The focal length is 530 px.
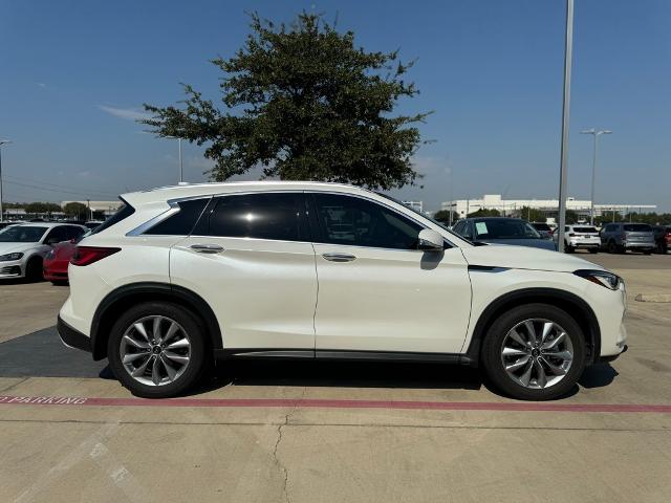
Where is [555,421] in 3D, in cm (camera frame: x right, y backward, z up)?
(172, -418, -133)

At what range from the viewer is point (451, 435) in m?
3.91

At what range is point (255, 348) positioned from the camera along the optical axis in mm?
4539

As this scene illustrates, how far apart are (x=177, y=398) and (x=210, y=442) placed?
991 mm

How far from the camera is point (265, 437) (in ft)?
12.7

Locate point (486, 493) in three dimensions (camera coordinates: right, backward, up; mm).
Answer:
(892, -3139, -1422)

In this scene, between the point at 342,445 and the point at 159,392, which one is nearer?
the point at 342,445

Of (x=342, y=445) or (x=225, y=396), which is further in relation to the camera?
(x=225, y=396)

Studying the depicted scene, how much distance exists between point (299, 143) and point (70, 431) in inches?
514

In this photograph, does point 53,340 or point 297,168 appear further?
point 297,168

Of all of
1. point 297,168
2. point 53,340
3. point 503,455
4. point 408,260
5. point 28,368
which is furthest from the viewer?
point 297,168

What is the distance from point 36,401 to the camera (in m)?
4.58

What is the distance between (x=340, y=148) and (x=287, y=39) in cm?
384

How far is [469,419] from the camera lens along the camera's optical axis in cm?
420

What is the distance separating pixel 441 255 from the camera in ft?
14.7

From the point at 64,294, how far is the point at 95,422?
8.15 m

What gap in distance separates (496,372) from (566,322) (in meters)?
0.72

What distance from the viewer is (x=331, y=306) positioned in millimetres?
4465

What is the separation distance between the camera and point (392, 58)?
17188 mm

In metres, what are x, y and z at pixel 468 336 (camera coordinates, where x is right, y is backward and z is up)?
(1.12, -4.48, -0.72)

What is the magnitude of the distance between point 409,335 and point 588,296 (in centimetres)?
154

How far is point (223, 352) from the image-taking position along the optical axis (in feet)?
15.0

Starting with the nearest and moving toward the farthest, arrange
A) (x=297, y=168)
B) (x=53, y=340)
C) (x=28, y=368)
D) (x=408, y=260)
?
(x=408, y=260) → (x=28, y=368) → (x=53, y=340) → (x=297, y=168)
